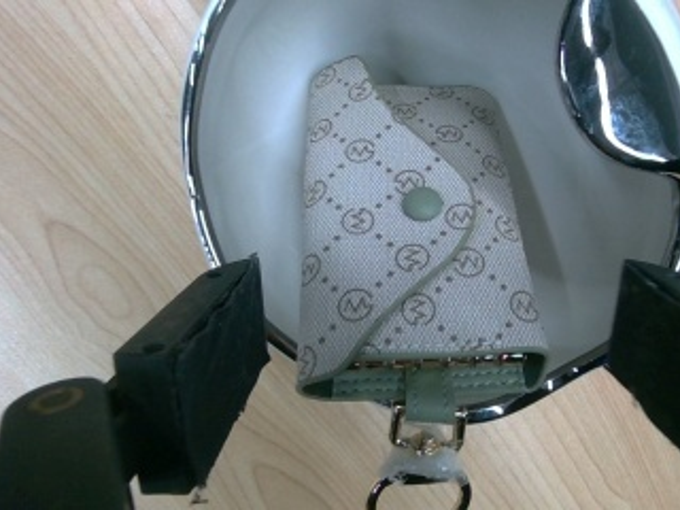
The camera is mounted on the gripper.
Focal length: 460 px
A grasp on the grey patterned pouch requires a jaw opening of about 2.3 inches.
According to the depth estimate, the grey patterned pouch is 4.3 inches from the camera.
